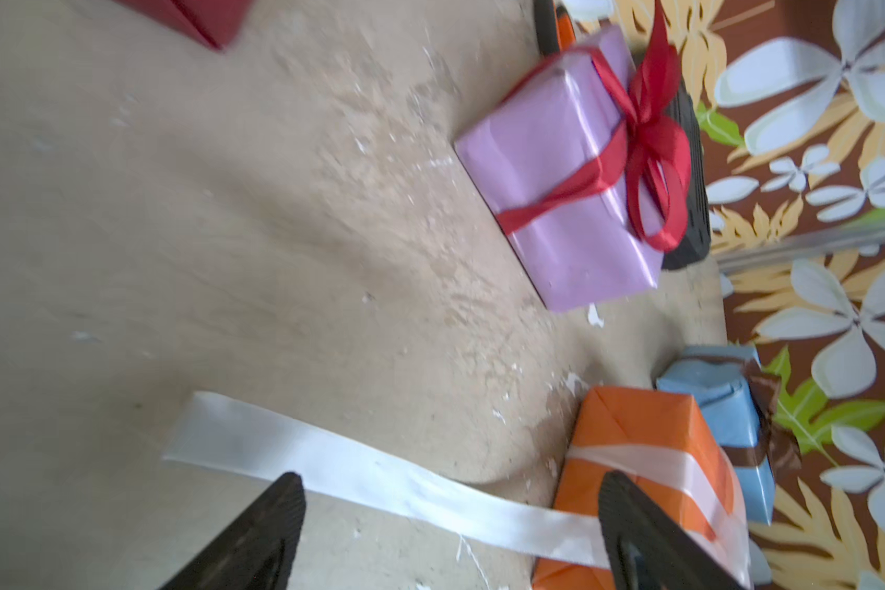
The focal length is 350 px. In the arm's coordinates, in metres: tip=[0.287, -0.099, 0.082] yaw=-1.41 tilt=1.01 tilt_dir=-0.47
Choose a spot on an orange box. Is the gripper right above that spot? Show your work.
Orange box: pixel (642, 433)
Going straight down, the gripper lands at: (338, 462)
Offset right in the image: about 0.178 m
Offset up in the image: about 0.005 m
Image right, in the arm's axes = (cos(yaw), sin(yaw)) = (cos(-1.41), sin(-1.41)) = (0.160, -0.987)
Image up, in the arm's axes = (-sin(yaw), cos(yaw)) = (0.987, 0.160)
Move = offset right * image right + offset up * image up = 0.178 * (0.160, -0.987) + 0.005 * (0.987, 0.160) = (0.033, -0.175) m
Goal = tip + move = (0.287, -0.099) + (0.033, -0.175) = (0.320, -0.274) m
Distance to move = sqrt(0.033^2 + (-0.175)^2) = 0.178 m
Lined up (within 0.02 m)? 0.178 >= 0.02, so no
